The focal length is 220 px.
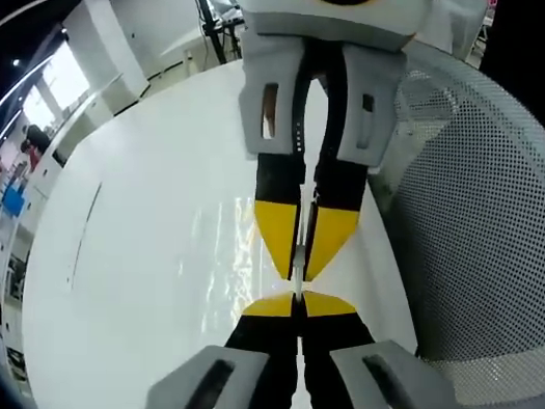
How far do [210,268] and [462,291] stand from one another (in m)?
0.270

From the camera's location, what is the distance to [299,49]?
0.084m

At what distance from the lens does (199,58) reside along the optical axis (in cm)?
205.4

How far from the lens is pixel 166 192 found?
1.134 feet

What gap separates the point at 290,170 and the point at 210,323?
19.8cm

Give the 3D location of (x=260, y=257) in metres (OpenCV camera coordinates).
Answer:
(-0.014, 0.060, 0.240)

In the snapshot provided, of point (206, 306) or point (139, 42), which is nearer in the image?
point (206, 306)

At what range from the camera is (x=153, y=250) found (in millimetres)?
287

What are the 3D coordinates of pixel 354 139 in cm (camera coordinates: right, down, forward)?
(4.0, -3.2, 9.9)

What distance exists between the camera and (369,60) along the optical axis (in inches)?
3.23

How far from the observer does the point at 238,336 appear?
0.071 meters

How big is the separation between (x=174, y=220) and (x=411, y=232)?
1.025 ft

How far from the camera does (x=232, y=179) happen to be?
318 millimetres

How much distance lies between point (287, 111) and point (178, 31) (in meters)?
4.740

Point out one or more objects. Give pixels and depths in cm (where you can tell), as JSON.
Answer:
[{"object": "clear zip bag", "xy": [228, 241]}, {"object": "white worktop", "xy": [134, 282], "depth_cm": 26.5}]

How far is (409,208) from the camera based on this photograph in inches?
8.07

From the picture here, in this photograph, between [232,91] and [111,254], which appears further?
[232,91]

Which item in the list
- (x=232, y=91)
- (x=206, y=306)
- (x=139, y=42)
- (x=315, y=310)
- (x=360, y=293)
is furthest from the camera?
(x=139, y=42)
